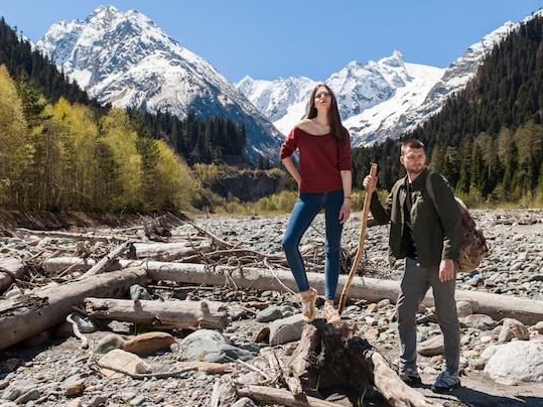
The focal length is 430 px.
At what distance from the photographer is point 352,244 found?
16.8m

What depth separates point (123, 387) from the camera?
4.19 metres

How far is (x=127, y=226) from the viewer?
3973cm

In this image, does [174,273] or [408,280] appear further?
[174,273]

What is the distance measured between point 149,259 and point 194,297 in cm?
202

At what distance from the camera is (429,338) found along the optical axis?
5.73 m

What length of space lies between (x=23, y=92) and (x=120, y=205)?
16.3 m

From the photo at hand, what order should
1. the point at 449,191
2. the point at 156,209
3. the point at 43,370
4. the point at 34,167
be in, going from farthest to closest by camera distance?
the point at 156,209
the point at 34,167
the point at 43,370
the point at 449,191

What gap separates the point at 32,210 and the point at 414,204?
34.5m

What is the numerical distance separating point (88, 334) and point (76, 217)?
107 ft

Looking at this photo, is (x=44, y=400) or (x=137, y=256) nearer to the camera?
(x=44, y=400)

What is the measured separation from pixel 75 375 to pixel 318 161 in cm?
342

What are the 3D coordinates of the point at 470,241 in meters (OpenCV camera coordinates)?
(1.80, 0.34, 3.78)

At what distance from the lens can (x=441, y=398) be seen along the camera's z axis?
12.4ft

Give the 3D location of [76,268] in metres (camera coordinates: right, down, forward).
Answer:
(-4.29, 1.43, 9.52)

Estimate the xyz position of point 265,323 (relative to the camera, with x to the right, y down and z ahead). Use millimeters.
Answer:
(-95, 1969, 6978)

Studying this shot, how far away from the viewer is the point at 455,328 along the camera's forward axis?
3.98m

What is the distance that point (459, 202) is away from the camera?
3.95 meters

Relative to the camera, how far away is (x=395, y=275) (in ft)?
35.5

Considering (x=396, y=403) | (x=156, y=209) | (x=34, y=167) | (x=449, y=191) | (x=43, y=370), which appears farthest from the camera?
(x=156, y=209)

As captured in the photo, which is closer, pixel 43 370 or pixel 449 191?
pixel 449 191

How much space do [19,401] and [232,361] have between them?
2028mm

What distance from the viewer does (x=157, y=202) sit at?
5393 centimetres
